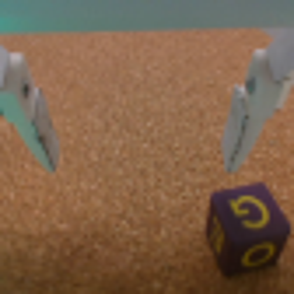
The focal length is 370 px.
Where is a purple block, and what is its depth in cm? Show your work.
Location: (246, 232)
Opposite edges: (238, 187), (258, 269)
Apparent size = sqrt((258 - 238)^2 + (269 - 187)^2) = 84 px
Actual size ≈ 4.8 cm
Distance = focal length * actual size / apparent size = 370 * 4.8 / 84 = 21.1 cm
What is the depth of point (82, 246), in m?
0.233
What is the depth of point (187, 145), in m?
0.300
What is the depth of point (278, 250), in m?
0.211
